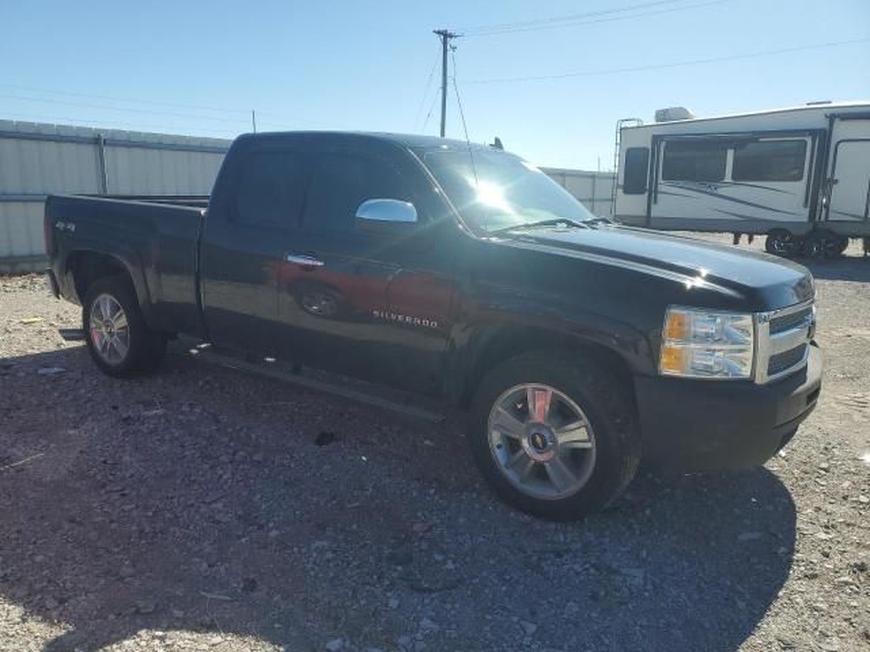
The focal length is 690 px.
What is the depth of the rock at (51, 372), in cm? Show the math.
Edges: (37, 372), (65, 370)
Real size ≈ 23.5 cm
Size in the image = √((65 − 37)² + (372 − 370)²) = 28 px
Distance = focal length × real size / size in the image = 690 × 23.5 / 28 = 579.1 cm
